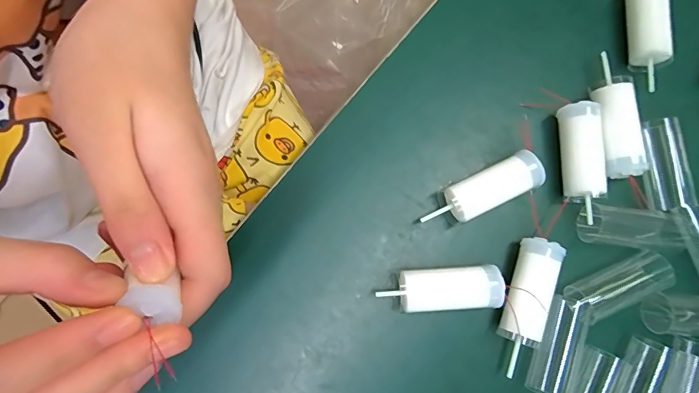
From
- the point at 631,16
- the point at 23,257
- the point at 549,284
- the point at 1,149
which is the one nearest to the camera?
the point at 23,257

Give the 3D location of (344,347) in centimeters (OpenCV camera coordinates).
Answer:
(-0.3, 7.6, 21.0)

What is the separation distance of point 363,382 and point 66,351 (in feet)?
0.44

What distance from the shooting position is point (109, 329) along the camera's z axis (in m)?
0.13

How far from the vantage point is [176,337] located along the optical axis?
0.465 feet

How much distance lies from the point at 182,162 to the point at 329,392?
0.435 feet

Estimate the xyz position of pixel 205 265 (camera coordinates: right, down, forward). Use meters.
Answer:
(-0.054, 0.026, 0.156)

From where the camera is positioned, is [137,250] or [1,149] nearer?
[137,250]

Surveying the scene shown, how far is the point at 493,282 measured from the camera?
0.20 m

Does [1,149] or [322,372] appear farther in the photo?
[1,149]

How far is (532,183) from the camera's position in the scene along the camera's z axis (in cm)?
21.1

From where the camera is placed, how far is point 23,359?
11.5 centimetres

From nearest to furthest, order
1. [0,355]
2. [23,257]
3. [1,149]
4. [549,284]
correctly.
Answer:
[0,355] < [23,257] < [549,284] < [1,149]

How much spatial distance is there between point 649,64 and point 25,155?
393 mm

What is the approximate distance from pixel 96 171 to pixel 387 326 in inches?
5.83

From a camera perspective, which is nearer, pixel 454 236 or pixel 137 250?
pixel 137 250

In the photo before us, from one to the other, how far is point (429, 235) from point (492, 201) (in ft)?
0.12

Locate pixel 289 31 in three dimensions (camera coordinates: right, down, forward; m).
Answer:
(-0.092, -0.254, 0.643)

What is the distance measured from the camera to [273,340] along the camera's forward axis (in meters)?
0.21

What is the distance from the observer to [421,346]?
8.43 inches

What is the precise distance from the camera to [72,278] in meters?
0.14

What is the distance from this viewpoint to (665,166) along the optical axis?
23.0 cm

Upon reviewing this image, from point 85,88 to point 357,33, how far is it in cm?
64.9
